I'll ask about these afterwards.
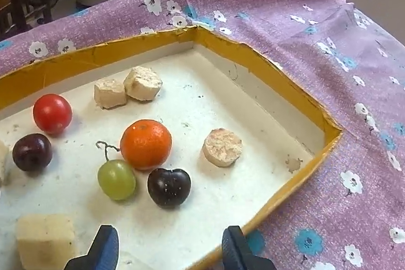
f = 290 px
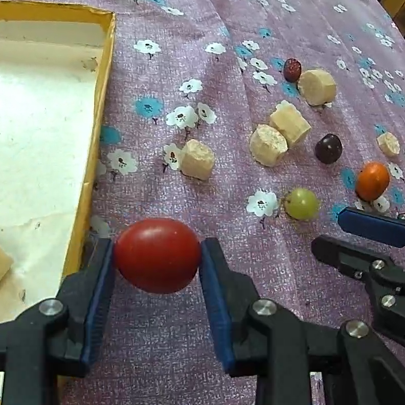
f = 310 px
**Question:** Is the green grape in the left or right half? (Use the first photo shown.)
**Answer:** Left.

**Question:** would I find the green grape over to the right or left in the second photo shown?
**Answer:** Right.

